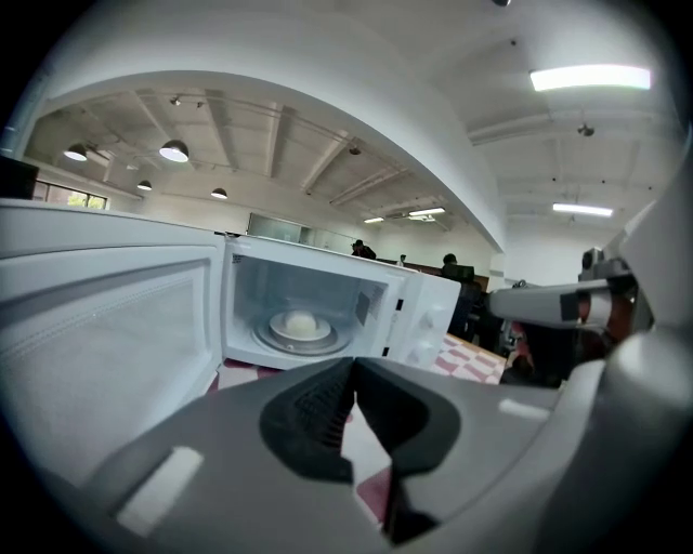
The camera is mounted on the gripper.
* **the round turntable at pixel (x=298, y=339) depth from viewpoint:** 334 mm
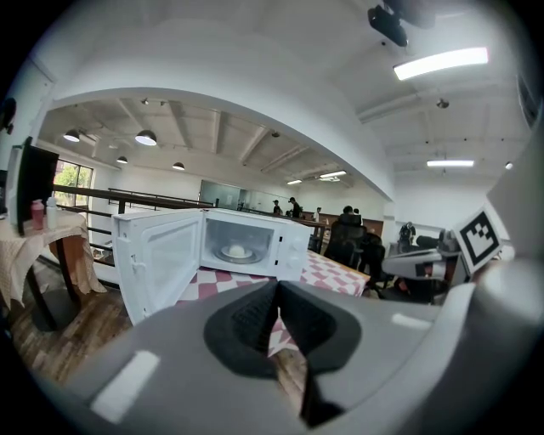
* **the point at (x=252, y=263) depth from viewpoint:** 532 mm
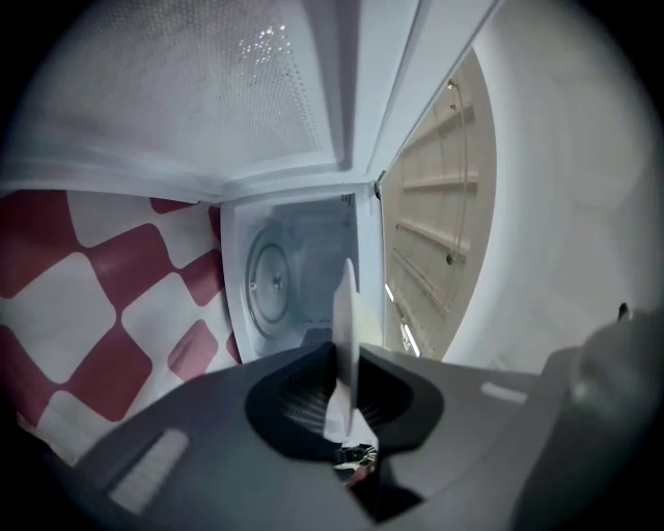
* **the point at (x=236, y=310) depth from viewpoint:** 214 mm
